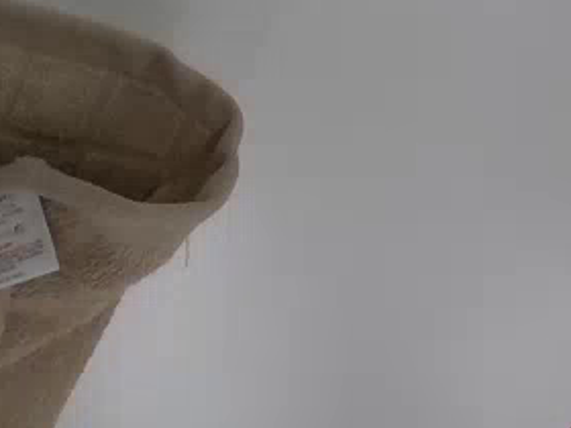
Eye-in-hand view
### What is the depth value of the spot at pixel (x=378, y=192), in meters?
about 0.345 meters

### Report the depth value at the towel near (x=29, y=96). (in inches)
about 9.4 inches

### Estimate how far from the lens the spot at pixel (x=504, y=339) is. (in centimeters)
about 48.0 centimeters

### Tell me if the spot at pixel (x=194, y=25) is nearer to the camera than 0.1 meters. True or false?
false

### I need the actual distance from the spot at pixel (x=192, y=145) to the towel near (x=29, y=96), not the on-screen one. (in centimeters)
about 5.9 centimeters

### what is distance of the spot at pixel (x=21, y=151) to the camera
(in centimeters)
about 24.9 centimeters

